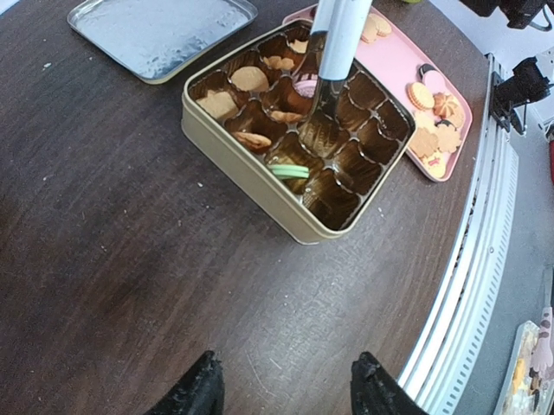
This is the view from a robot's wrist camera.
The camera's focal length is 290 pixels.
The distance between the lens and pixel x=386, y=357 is 27.6 cm.
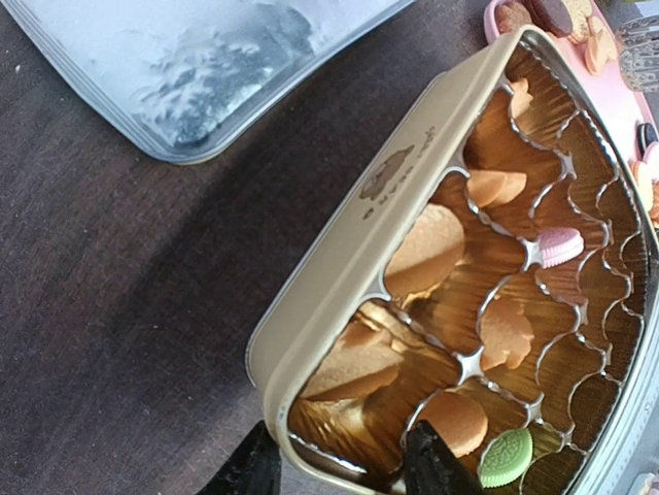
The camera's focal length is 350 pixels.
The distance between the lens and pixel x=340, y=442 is 8.9 cm.
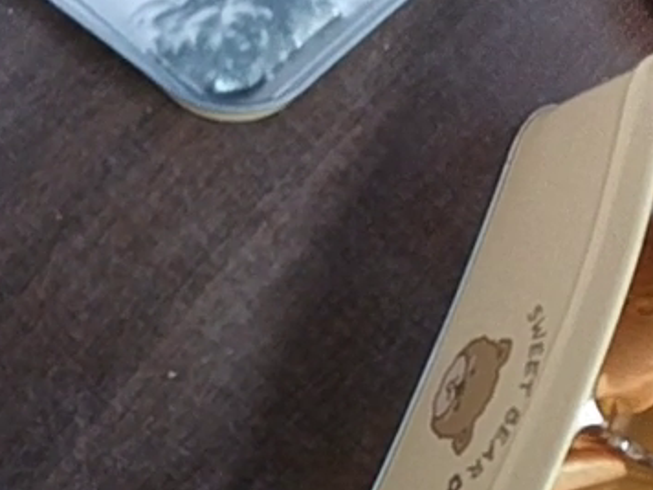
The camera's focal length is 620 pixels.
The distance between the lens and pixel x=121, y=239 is 13.2 cm.
